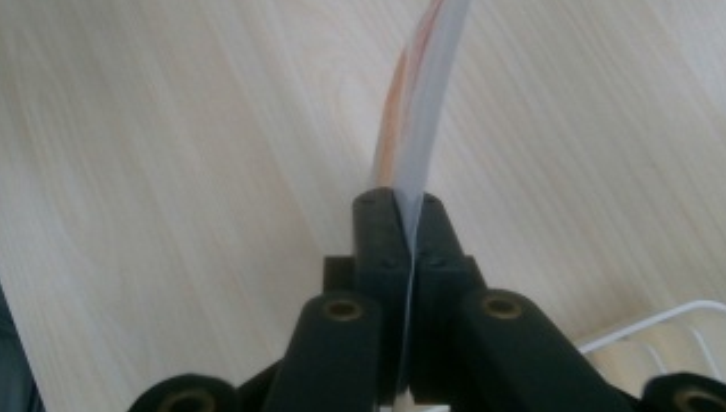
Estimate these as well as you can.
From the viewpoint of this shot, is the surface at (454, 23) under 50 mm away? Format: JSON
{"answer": false}
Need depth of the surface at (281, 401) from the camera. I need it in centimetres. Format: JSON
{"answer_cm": 5.6}
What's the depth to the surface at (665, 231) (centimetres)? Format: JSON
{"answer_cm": 33.2}
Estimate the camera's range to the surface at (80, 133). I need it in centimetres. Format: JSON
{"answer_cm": 32.4}
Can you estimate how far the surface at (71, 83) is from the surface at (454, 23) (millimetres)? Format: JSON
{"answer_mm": 303}
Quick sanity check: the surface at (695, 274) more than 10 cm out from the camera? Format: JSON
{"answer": true}
